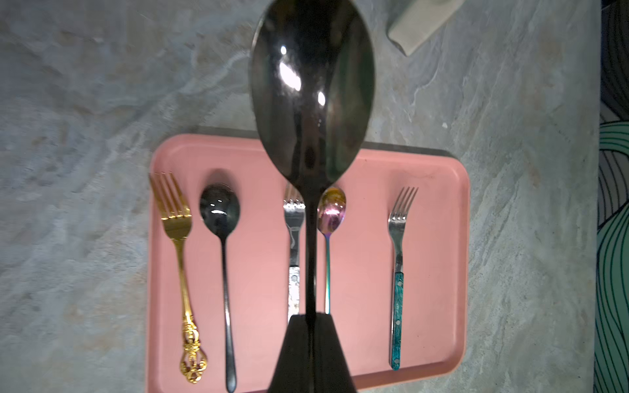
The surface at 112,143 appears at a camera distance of 22 cm.
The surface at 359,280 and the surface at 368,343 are 8 cm apart.
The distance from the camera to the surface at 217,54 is 24 cm.
